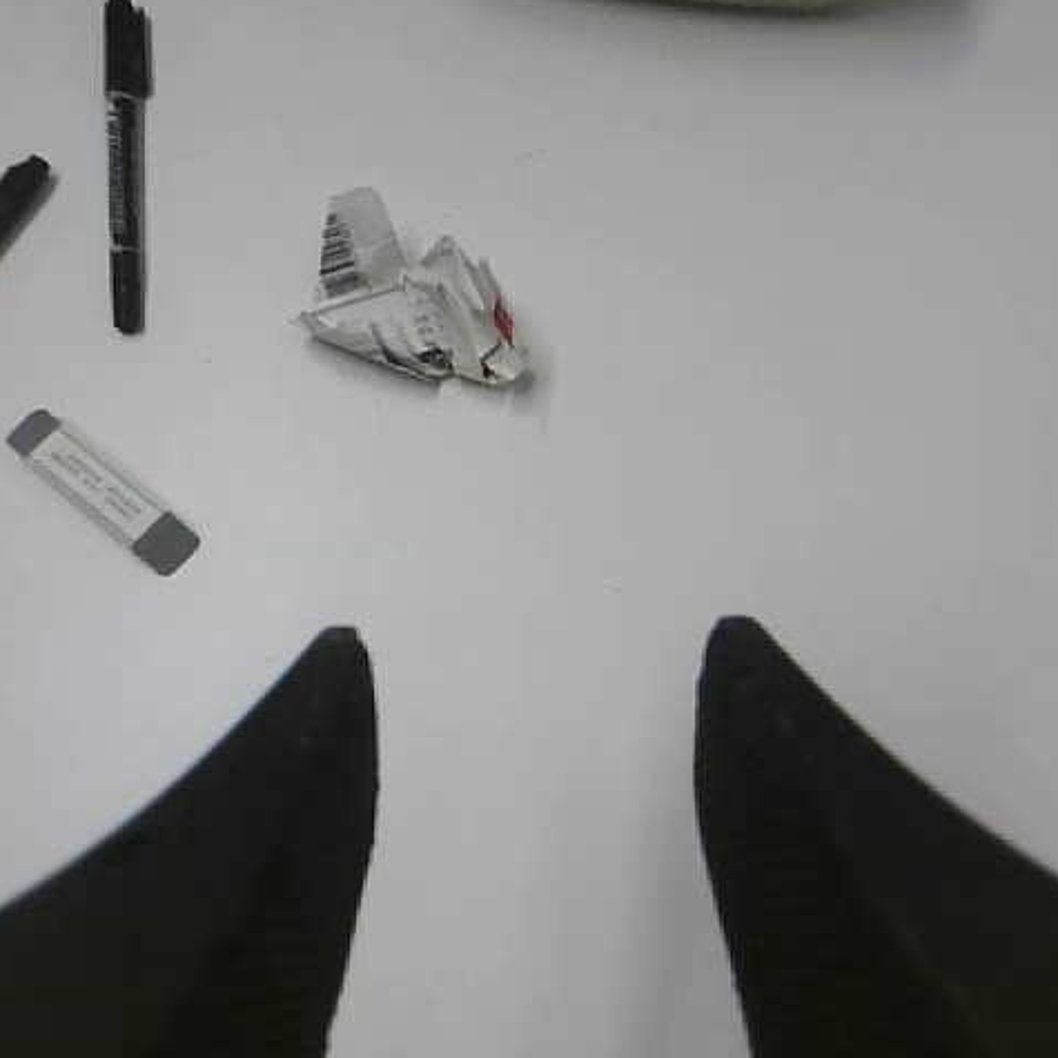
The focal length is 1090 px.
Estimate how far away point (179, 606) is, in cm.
31.2
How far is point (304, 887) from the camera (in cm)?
8.7
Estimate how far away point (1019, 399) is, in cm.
35.4
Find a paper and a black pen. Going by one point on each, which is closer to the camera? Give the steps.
Paper: pixel (433, 321), depth ≈ 33.3 cm
Black pen: pixel (128, 38), depth ≈ 38.0 cm
Comparison: 33.3 < 38.0
Answer: paper
